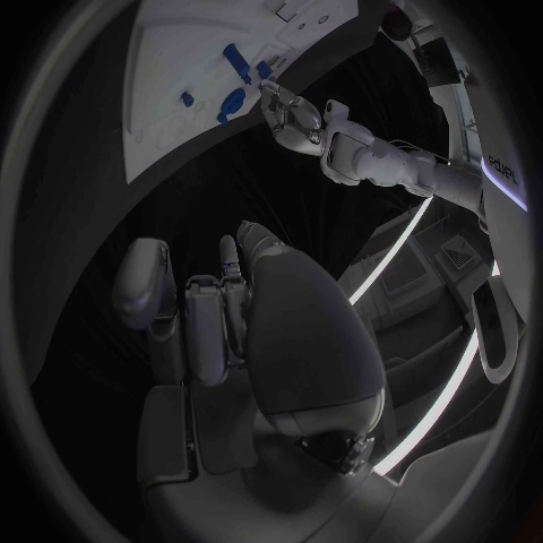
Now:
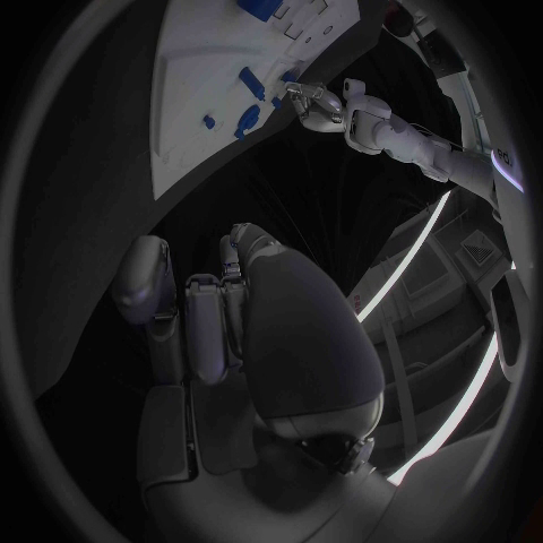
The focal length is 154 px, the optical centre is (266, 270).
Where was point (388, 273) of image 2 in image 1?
[368, 270]
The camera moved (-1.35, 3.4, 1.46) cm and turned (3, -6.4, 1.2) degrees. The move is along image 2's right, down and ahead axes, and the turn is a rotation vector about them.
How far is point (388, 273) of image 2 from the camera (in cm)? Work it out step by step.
Match in image 1: (368, 270)
Lens distortion: too large to triangulate
Estimated depth ≈ 191.4 cm
